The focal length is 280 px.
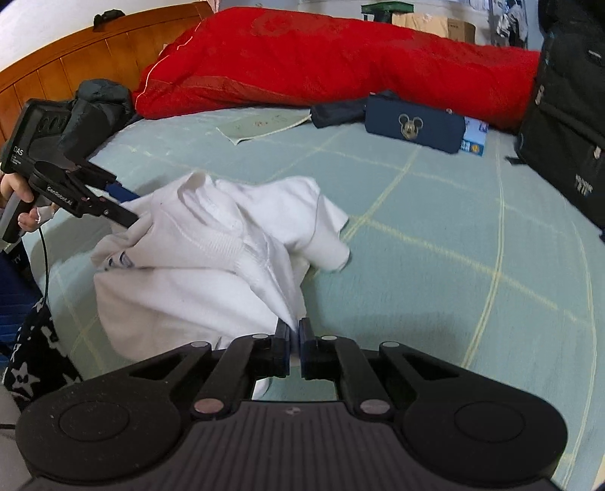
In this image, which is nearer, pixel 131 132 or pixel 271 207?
pixel 271 207

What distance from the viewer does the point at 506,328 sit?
19.2 centimetres

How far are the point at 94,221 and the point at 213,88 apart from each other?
1.757 feet

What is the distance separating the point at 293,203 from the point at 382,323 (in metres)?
0.126

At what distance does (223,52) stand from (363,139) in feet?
2.195

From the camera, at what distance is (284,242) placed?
22.1cm

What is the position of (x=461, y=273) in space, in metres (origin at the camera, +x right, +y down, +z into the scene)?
(0.164, 0.012, 0.238)

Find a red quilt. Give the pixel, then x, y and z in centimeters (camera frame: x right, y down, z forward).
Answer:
(340, 57), at (12.5, -52.3, 58.2)

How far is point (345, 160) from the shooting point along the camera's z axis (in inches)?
16.56

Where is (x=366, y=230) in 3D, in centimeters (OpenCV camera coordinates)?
(7.9, -3.1, 29.3)

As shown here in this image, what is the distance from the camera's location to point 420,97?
1.720 ft

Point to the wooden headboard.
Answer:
(68, 72)

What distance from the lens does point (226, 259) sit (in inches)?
6.57

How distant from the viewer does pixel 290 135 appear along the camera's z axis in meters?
0.530

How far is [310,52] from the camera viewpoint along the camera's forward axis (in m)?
0.628

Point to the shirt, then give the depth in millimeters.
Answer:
(212,264), 170 millimeters

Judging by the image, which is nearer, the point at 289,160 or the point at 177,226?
the point at 177,226

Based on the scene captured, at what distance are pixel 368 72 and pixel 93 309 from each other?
2.341 feet

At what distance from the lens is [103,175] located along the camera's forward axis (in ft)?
0.950

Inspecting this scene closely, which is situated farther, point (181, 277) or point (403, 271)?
point (403, 271)

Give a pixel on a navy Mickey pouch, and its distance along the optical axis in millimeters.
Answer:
(414, 127), 446 millimeters
